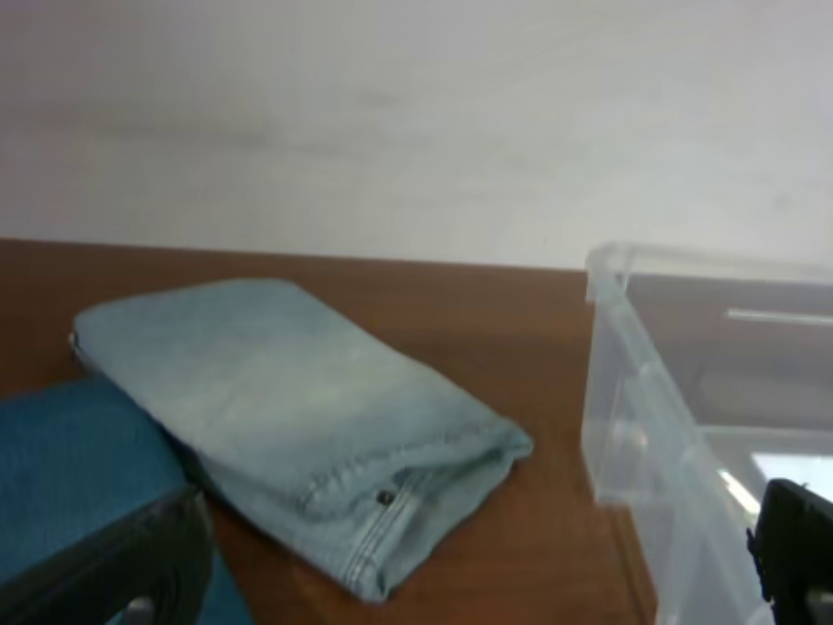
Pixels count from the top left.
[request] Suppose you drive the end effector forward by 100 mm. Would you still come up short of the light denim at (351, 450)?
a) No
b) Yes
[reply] b) Yes
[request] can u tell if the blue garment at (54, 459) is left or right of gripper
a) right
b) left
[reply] b) left
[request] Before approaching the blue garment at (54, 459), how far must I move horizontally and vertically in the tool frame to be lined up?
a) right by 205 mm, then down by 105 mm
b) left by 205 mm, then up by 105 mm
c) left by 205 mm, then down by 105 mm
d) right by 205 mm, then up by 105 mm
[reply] c) left by 205 mm, then down by 105 mm
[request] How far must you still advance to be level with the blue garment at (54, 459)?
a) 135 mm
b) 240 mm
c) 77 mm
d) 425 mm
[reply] a) 135 mm
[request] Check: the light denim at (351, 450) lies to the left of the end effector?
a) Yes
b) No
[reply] a) Yes
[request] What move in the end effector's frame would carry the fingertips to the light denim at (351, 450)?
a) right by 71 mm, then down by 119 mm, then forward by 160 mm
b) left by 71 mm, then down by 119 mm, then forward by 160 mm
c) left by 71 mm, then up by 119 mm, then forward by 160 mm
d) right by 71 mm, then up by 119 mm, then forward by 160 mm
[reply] b) left by 71 mm, then down by 119 mm, then forward by 160 mm
